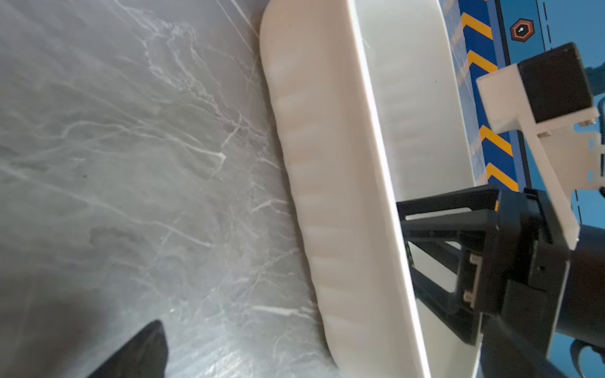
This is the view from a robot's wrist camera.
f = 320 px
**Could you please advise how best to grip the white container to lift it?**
Pinch its rim gently and keep it level

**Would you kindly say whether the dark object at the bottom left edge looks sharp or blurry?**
It looks blurry

**I'm wondering how far the spot at pixel (x=473, y=304) is from the bin at (x=316, y=171). (Unit: centimeters) Return JSON.**
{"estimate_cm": 10.9}

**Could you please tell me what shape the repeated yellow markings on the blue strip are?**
Chevrons, like bent arrows

